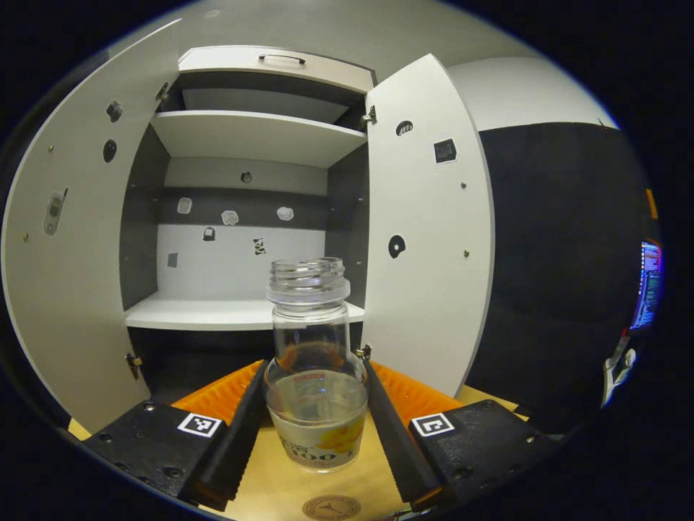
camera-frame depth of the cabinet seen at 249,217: 22.6 inches
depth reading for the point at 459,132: 9.6 inches
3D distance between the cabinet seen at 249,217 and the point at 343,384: 22.7 inches
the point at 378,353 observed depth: 15.3 inches
